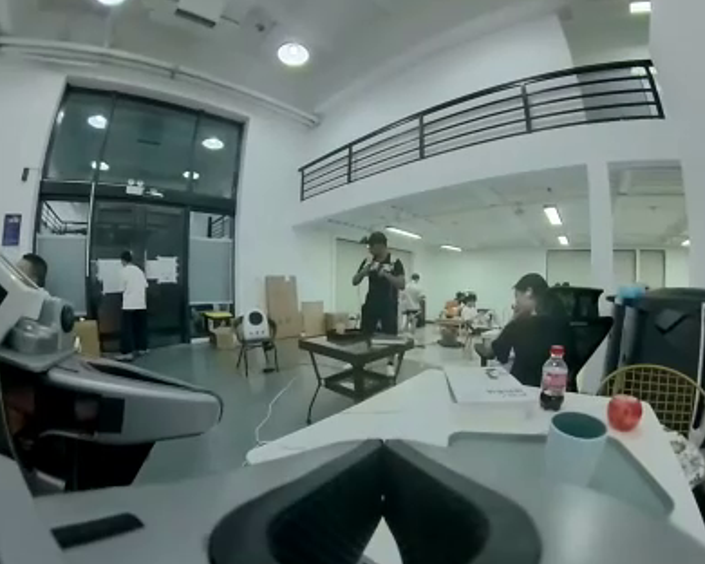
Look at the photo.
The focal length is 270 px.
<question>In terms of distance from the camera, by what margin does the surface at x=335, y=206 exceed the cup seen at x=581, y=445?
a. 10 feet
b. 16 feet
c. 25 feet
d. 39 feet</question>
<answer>b. 16 feet</answer>
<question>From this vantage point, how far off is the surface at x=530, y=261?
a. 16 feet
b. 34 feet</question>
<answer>a. 16 feet</answer>
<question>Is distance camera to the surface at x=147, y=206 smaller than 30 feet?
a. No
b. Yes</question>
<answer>b. Yes</answer>
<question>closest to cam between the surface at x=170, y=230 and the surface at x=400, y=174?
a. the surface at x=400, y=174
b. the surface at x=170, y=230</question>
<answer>a. the surface at x=400, y=174</answer>
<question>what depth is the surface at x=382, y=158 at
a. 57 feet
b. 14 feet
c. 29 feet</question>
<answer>b. 14 feet</answer>
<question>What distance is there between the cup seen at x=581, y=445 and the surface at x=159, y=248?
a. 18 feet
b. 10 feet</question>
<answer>a. 18 feet</answer>
